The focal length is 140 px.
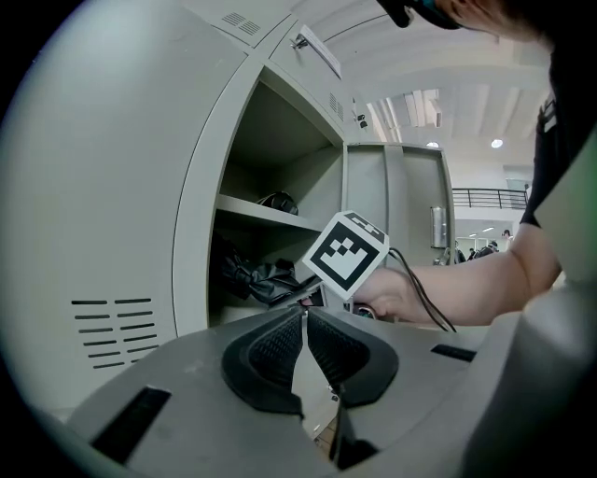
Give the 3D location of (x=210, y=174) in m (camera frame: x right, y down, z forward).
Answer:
(-0.082, -0.059, 0.109)

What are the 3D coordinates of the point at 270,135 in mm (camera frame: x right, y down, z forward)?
(-79, -263, 310)

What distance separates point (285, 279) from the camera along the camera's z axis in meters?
0.222

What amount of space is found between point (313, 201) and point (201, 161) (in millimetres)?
305

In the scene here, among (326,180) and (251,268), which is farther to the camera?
(326,180)

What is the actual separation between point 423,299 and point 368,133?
545 mm

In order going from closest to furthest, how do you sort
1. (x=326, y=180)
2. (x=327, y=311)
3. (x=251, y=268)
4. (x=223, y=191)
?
(x=327, y=311) < (x=251, y=268) < (x=326, y=180) < (x=223, y=191)

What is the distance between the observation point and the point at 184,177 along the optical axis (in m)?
0.093

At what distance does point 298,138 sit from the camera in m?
0.316

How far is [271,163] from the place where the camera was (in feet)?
1.557

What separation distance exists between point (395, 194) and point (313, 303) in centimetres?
27.1

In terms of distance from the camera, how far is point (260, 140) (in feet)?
1.091

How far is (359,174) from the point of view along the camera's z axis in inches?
11.71

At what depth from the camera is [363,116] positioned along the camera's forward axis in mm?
358

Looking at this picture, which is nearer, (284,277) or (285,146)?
(284,277)

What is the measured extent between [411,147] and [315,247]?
0.347 m

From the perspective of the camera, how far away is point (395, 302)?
14.9cm

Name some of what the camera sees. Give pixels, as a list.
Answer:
- railing (484, 197)
